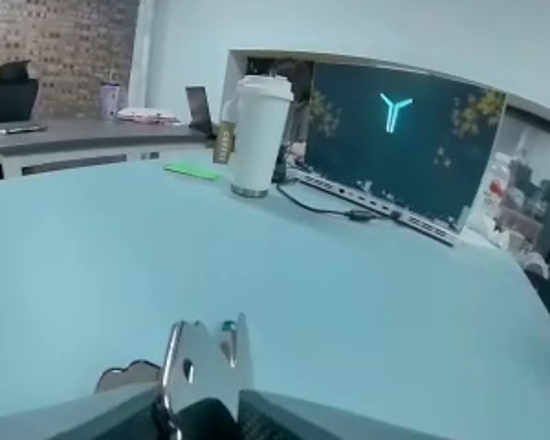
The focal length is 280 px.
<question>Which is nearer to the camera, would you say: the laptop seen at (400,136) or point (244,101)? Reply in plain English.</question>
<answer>Of the laptop seen at (400,136) and point (244,101), the lower depth value goes to point (244,101).</answer>
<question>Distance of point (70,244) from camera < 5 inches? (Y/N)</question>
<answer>N</answer>
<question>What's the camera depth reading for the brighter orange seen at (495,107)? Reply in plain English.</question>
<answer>There isn't a brighter orange in this view.</answer>
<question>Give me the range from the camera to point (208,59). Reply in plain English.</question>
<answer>Judging by eye, point (208,59) is 81.3 inches from the camera.</answer>
